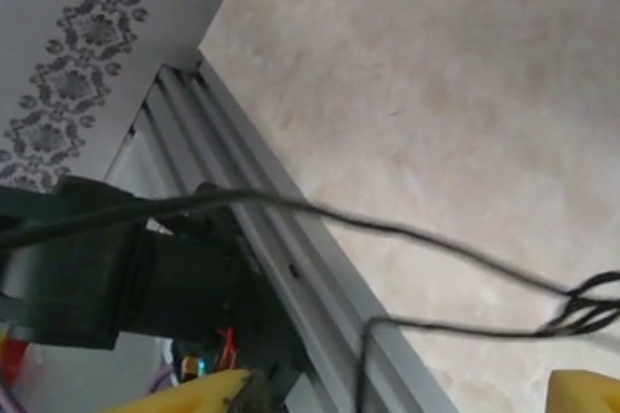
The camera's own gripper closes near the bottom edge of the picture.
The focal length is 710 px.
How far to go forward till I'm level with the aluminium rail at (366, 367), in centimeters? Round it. 20 cm
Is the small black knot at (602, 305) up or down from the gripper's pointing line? down
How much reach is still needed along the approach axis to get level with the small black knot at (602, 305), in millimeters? 140 mm
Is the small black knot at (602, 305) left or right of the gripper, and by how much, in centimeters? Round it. right by 7 cm
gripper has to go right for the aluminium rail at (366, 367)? no
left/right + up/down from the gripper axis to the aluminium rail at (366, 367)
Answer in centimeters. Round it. left by 2 cm; down by 18 cm
